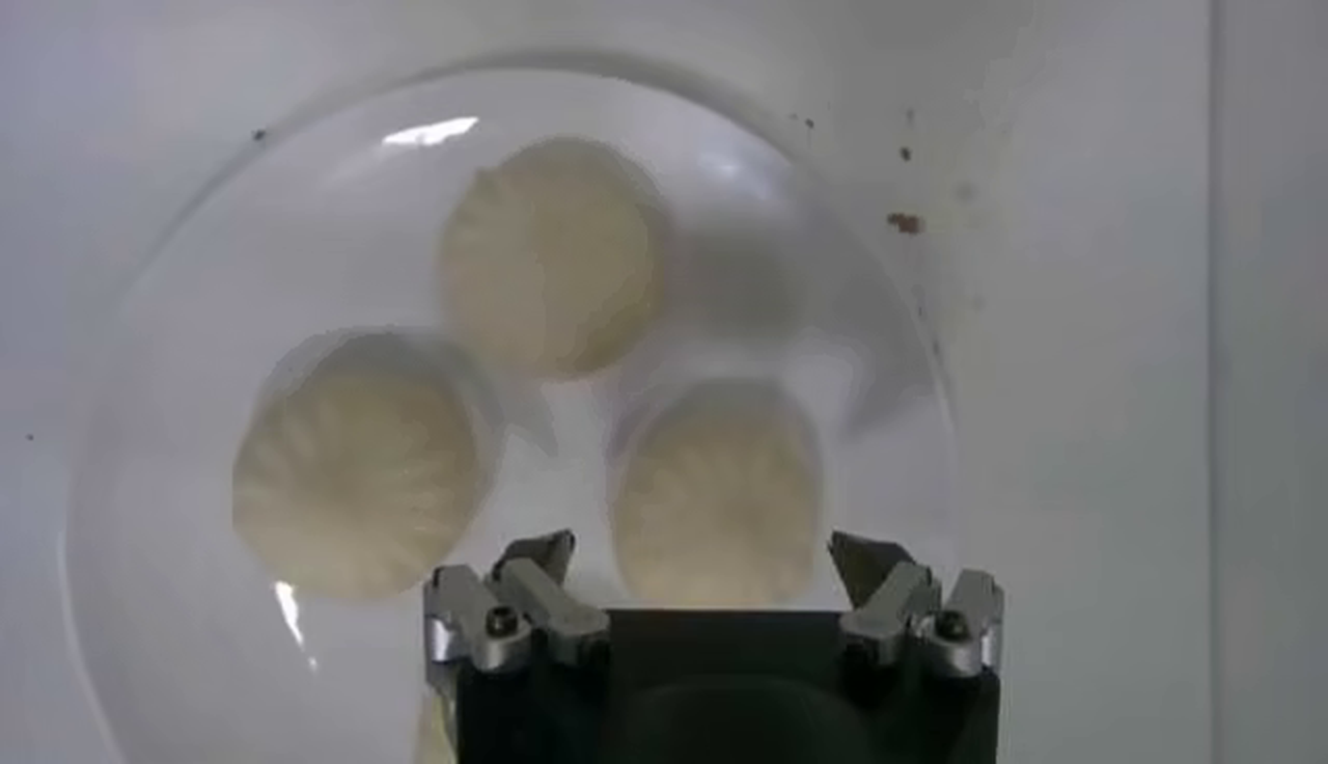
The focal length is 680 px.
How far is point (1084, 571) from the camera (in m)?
0.293
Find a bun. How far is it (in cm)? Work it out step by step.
Position in the image: (716, 493)
Edges: (613, 508), (816, 508)
Apparent size = 816 − 613 = 203 px
Physical size ≈ 7.9 cm
Distance = focal length × physical size / apparent size = 680 × 7.9 / 203 = 26.5 cm
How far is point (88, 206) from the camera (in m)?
0.240
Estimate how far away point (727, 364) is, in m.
0.266
